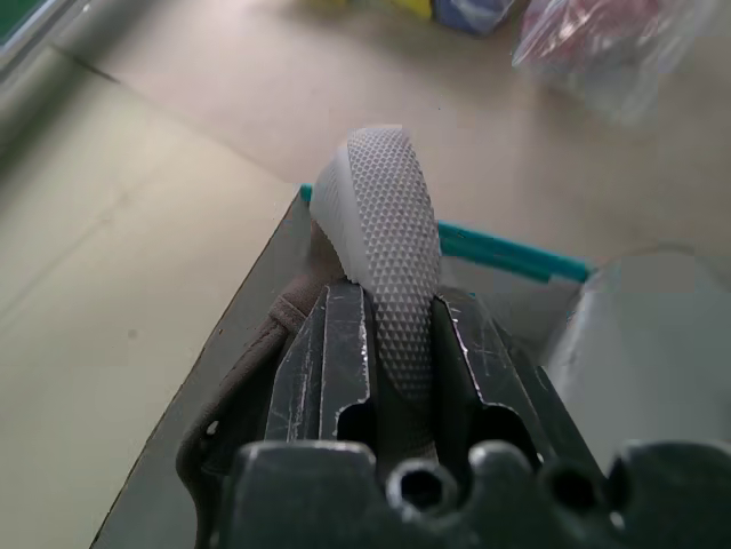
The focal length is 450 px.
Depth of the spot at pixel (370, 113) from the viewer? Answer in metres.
Looks like 0.356 m.
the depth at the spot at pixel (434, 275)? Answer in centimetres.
Depth: 9.1 cm.
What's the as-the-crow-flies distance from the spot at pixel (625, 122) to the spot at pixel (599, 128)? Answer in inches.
About 0.7 in.
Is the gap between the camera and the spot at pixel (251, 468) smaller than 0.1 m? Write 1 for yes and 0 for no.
1
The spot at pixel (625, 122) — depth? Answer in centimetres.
Maybe 31.1 cm.
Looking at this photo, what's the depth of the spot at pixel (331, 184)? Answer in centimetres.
It's 10.6 cm away.
